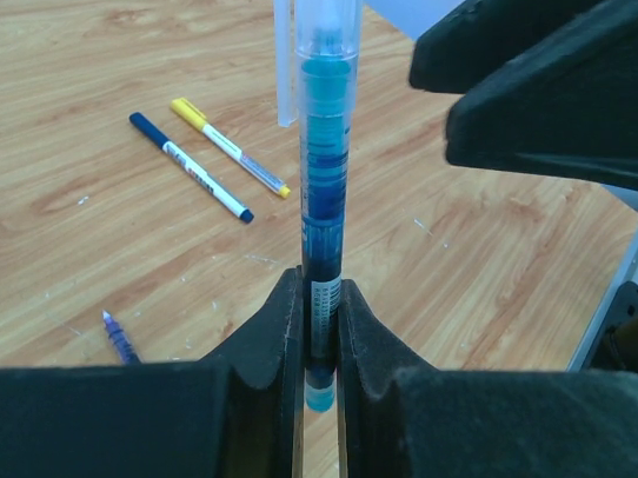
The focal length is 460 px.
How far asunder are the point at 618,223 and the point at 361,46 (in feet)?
1.290

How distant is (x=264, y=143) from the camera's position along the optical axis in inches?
17.23

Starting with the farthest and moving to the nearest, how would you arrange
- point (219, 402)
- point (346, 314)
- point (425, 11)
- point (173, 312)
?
point (425, 11)
point (173, 312)
point (346, 314)
point (219, 402)

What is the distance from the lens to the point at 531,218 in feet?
1.636

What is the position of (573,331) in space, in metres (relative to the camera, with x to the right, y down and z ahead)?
(0.234, 0.085, 0.417)

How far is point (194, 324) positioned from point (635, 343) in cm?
35.7

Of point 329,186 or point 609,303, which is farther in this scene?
point 609,303

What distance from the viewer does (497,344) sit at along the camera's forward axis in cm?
38.1

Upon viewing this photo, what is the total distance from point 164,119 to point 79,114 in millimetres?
69

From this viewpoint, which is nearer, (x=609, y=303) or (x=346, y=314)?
(x=346, y=314)

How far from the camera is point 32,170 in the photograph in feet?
1.122

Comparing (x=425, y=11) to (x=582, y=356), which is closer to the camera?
(x=582, y=356)

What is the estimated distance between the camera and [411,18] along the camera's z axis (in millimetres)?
698

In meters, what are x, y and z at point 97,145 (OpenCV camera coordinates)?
(-0.181, -0.077, 0.374)

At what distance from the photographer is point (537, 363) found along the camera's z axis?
382 mm

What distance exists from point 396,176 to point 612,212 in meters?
0.301

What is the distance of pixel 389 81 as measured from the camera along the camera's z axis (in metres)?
0.577

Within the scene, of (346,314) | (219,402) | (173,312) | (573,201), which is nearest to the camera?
(219,402)

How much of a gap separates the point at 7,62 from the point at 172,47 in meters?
0.152

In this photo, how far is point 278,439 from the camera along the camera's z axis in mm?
72

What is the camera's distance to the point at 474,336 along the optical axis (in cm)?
37.9

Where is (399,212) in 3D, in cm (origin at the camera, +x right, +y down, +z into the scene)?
(7.7, -2.5, 43.8)

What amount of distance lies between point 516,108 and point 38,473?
0.081 metres
